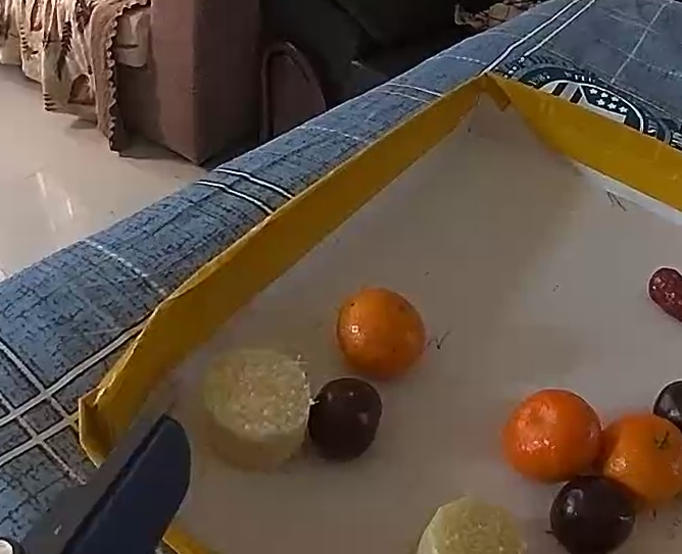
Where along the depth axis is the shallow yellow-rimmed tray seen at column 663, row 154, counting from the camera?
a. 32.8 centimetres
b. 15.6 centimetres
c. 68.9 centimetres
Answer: a.
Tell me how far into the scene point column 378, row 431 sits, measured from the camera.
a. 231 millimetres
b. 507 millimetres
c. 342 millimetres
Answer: a.
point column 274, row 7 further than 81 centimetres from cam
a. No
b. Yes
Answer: b.
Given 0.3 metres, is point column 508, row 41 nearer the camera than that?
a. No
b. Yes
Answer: a.
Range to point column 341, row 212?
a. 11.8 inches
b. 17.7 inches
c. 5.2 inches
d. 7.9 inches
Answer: a.
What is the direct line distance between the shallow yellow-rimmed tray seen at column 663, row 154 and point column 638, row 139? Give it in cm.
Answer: 1.7 centimetres
